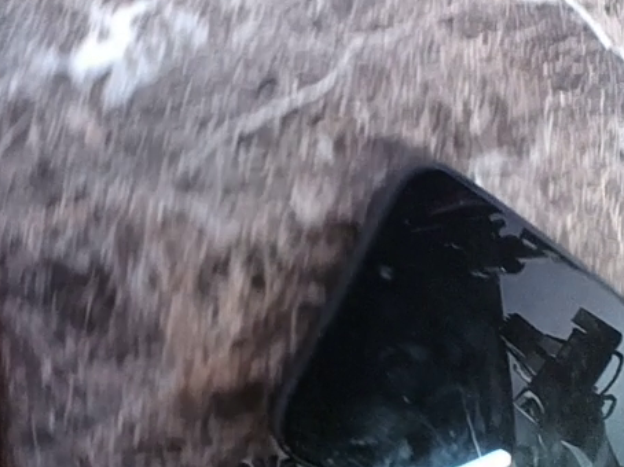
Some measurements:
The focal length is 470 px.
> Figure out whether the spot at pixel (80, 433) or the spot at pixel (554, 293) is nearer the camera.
the spot at pixel (80, 433)
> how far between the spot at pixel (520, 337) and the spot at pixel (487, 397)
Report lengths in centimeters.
around 1.7 cm
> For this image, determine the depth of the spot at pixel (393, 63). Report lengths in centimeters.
around 11.3 cm
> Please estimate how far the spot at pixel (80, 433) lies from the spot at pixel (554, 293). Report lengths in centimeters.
around 11.8 cm
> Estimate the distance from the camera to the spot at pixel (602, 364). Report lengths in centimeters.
around 11.4 cm
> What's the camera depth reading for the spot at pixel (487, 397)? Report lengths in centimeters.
around 10.3 cm
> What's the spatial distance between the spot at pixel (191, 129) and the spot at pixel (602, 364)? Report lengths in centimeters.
around 12.5 cm
